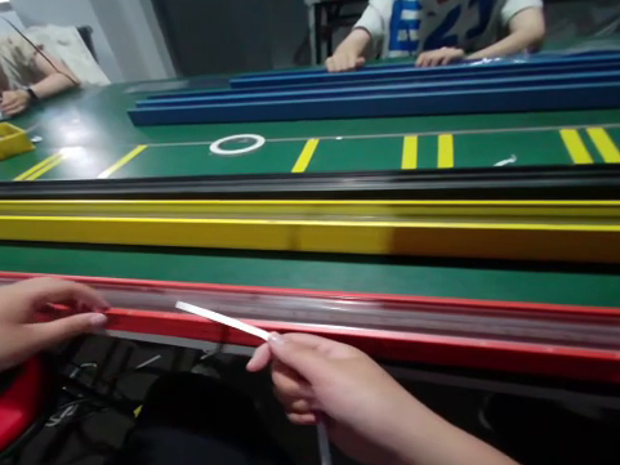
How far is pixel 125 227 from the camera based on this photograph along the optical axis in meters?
0.513

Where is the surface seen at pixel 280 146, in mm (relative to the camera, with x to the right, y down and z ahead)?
(-61, -207, 811)

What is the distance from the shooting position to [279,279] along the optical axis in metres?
0.450

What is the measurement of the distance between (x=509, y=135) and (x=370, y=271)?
0.469m

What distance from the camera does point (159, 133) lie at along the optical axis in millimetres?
947

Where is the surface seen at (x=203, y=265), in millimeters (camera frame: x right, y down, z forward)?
(-131, 53, 479)

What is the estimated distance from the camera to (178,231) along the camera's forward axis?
496 mm

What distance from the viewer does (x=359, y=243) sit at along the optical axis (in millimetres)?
467

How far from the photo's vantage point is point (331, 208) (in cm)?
52.1

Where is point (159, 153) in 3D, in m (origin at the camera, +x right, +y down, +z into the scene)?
(-0.311, -0.212, 0.846)

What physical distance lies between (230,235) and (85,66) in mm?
1979

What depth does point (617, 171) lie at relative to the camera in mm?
619

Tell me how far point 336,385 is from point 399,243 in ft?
0.862

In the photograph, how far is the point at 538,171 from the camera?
0.633m

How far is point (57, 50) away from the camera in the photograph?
188.4 cm
